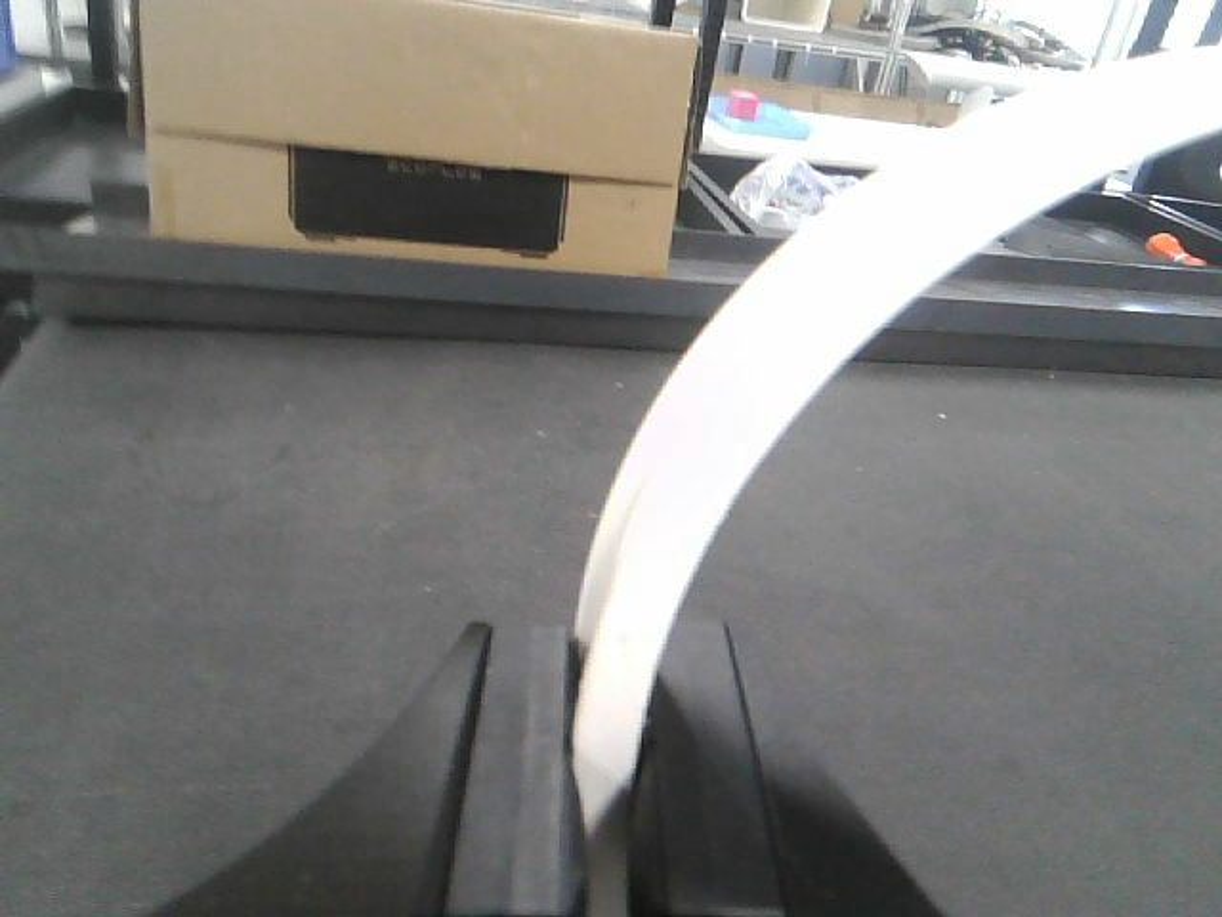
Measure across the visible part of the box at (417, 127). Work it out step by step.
True size ≈ 46.9 cm
Opposite edges: (145, 106), (682, 149)
Apparent size = √((682 - 145)² + (149 - 106)²) = 539 px
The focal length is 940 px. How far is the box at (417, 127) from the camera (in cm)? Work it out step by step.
Depth = focal length · true size / apparent size = 940 · 46.9 / 539 = 81.8 cm
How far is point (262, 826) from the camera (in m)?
0.422
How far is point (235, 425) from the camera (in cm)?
71.1
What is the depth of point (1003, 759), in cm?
51.4
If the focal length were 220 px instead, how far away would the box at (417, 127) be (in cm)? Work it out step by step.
Depth = focal length · true size / apparent size = 220 · 46.9 / 539 = 19.1 cm
